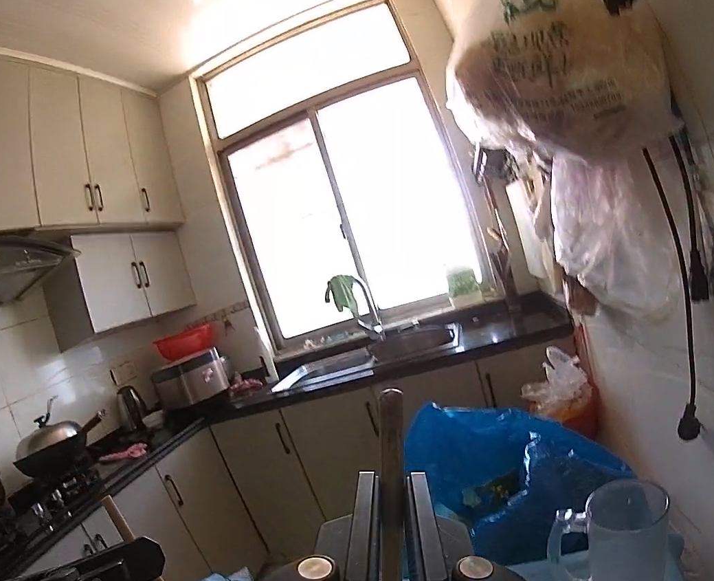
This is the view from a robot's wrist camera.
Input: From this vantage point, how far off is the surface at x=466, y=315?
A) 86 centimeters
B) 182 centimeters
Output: B
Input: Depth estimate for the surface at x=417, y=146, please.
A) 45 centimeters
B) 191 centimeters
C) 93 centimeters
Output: B
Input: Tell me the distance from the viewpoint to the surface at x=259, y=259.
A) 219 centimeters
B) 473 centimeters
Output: A
